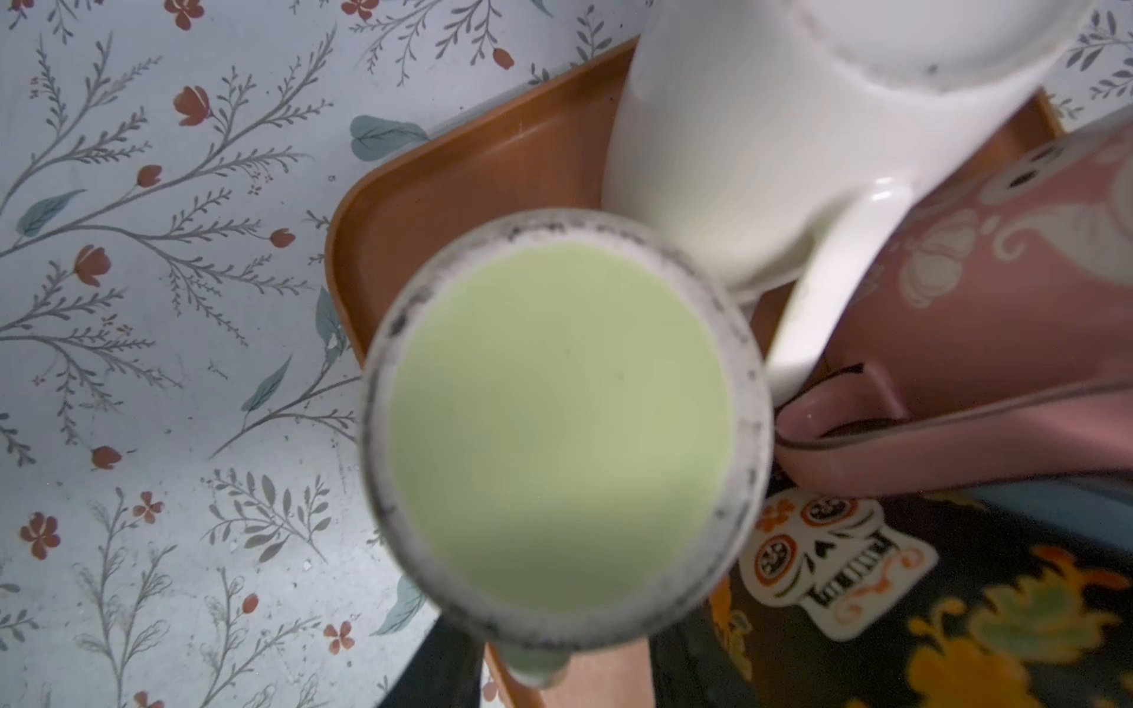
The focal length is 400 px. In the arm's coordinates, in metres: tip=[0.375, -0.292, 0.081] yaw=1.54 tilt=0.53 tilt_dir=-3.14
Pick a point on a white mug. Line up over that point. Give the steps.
White mug: pixel (800, 114)
Spot straight below the gripper: (567, 500)
Offset right in the picture ≈ 0.040 m
Offset up in the picture ≈ 0.085 m
Picture right, in the arm's axes = (cos(yaw), sin(yaw)) = (cos(1.54), sin(1.54)) = (0.031, 1.000)
Picture up, in the arm's axes = (-sin(yaw), cos(yaw)) = (-1.000, 0.031)
Move = offset right · picture right + offset up · picture up = 0.040 · (0.031, 1.000) + 0.085 · (-1.000, 0.031) = (-0.084, 0.043) m
Target = tip + move = (0.375, -0.292) + (-0.084, 0.043) = (0.291, -0.249) m
Length of the move = √((-0.084)² + 0.043²) = 0.094 m
Lined up before moving (within 0.02 m)? 0.094 ≥ 0.02, so no
